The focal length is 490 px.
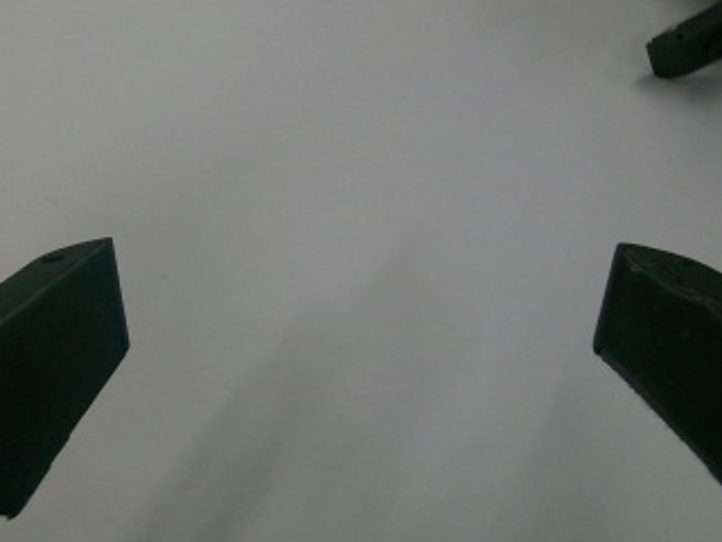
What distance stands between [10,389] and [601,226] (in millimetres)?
190

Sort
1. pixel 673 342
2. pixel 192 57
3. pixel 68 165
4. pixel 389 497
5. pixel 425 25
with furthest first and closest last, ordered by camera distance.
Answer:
1. pixel 425 25
2. pixel 192 57
3. pixel 68 165
4. pixel 389 497
5. pixel 673 342

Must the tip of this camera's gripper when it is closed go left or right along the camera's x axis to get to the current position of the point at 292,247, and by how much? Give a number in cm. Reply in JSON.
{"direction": "left", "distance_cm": 2.7}

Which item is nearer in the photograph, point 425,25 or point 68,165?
point 68,165

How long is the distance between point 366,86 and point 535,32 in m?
0.093

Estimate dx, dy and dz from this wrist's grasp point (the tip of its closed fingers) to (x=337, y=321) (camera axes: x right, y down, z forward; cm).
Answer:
(-1.1, 1.0, 4.8)

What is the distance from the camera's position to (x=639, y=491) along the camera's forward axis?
0.480 feet

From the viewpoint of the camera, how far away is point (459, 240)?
0.180 meters

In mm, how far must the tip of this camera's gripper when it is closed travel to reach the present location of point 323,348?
49

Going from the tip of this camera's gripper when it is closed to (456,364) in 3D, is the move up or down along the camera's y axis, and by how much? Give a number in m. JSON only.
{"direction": "down", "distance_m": 0.024}

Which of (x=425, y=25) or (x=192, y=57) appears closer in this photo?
(x=192, y=57)

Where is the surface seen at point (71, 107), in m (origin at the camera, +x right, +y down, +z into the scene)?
(-0.118, -0.067, 0.189)

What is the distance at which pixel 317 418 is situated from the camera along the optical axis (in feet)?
0.474

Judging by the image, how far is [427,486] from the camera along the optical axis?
139 mm

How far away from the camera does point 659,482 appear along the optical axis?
0.486 ft

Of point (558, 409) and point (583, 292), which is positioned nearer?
point (558, 409)

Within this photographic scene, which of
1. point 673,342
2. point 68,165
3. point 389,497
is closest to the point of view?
point 673,342

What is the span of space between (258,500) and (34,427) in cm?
8.0

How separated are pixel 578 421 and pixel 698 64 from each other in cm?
16.6

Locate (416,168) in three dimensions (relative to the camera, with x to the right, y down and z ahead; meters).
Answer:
(0.021, -0.040, 0.193)

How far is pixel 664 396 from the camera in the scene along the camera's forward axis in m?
0.079

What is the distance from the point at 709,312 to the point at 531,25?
213 mm

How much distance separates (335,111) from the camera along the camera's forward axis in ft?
0.663

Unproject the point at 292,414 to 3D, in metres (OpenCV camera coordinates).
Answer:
(-0.021, 0.043, 0.144)

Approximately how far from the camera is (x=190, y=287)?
160 mm

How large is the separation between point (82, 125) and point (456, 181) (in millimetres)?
149

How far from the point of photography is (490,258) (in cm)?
17.8
